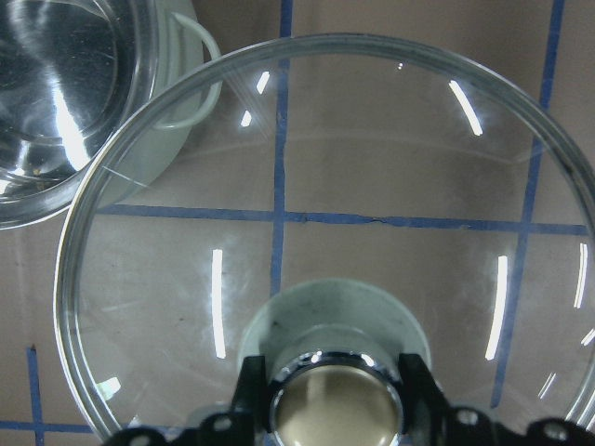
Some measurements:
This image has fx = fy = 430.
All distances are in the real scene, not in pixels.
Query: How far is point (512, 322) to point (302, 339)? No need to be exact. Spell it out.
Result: three hundred sixty-four millimetres
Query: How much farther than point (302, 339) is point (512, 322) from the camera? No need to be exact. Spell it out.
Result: two hundred eighty-eight millimetres
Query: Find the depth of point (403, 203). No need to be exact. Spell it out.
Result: four hundred eleven millimetres
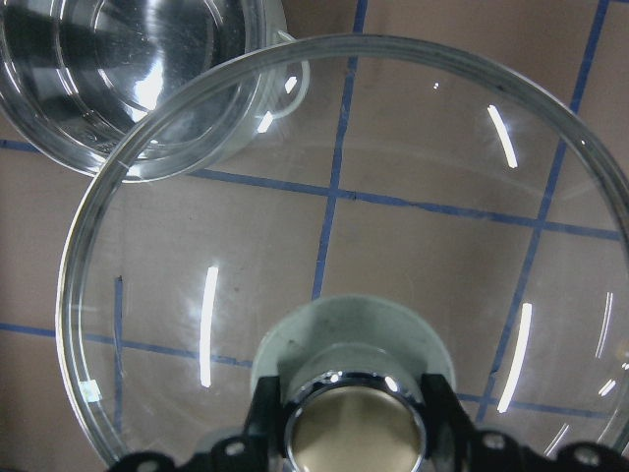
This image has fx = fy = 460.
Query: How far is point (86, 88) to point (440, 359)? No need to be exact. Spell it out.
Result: four hundred thirty-nine millimetres
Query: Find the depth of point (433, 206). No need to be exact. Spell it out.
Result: five hundred sixteen millimetres
